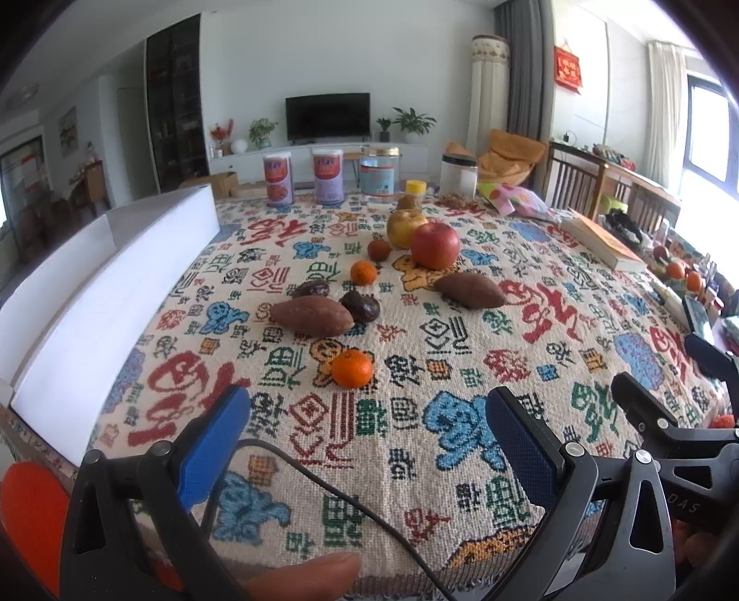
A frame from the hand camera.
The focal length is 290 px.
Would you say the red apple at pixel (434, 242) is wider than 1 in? yes
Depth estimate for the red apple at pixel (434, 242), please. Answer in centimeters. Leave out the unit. 35.0
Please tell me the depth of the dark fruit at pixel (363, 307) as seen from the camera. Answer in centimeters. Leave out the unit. 27.9
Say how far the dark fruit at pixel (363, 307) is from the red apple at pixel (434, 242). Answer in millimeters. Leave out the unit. 142
